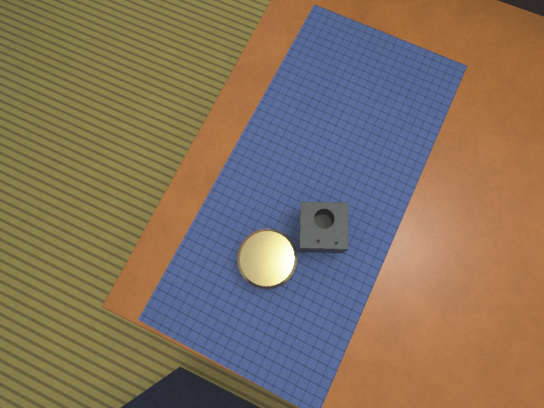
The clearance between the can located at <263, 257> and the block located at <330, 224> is 0.4 cm.
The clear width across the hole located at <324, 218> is 2.8 cm.
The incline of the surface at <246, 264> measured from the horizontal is 0 deg.
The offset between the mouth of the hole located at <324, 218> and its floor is 3.8 cm.
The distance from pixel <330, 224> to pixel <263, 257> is 10.8 cm.
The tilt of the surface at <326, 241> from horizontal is 0 deg.
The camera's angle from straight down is 14 deg.
